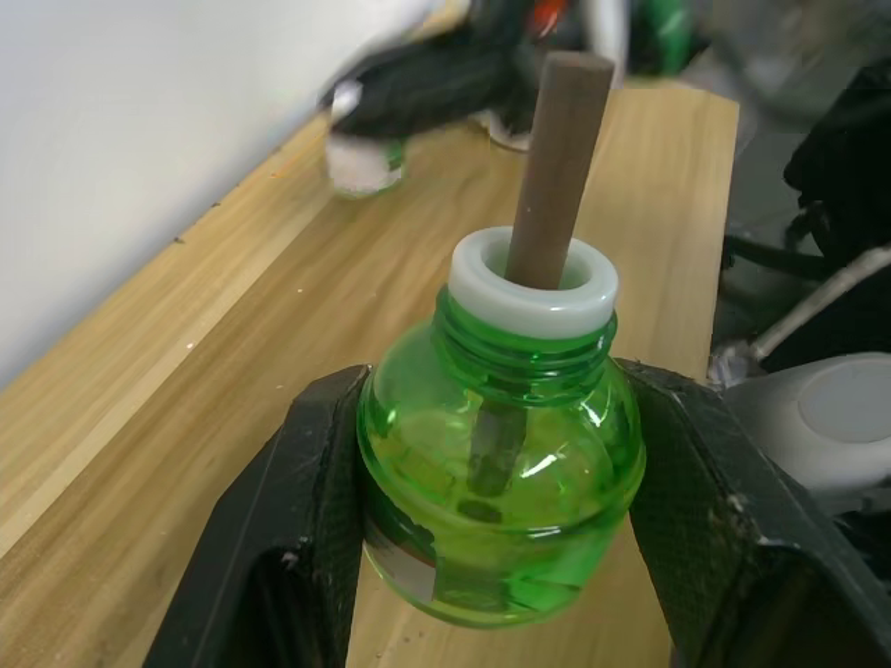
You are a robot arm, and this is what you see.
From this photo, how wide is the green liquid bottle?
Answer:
Close to 4.1 centimeters.
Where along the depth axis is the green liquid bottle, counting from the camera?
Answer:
It's about 7.0 centimeters away.
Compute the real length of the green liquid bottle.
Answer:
Roughly 5.7 centimeters.
